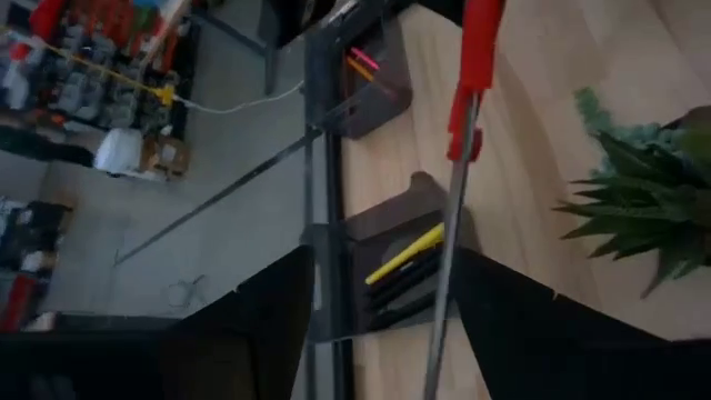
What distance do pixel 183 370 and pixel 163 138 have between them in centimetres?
398.0

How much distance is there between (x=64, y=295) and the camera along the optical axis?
16.020 ft

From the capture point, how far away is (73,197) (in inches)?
186.16

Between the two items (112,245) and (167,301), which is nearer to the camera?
(167,301)

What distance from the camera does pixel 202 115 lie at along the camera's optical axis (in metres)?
3.610

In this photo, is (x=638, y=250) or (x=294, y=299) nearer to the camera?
(x=294, y=299)

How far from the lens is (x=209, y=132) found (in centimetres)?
336.2

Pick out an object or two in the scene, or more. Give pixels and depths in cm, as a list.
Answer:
- yellow pen (406, 255): 40.8 cm
- pencils (362, 71): 56.6 cm

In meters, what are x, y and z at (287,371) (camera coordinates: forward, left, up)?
(0.078, 0.015, -0.037)

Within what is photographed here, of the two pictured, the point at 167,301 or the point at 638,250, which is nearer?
the point at 638,250

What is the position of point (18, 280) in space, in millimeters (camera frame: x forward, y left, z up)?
(4274, 4073, -927)

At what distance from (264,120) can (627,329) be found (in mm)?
2789

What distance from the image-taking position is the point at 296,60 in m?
2.617

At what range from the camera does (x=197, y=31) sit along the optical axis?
4.428 metres

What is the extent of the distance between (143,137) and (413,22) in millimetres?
3730

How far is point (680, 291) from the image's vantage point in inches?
10.00

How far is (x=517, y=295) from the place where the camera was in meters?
0.073

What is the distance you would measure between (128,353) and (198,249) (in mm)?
3071
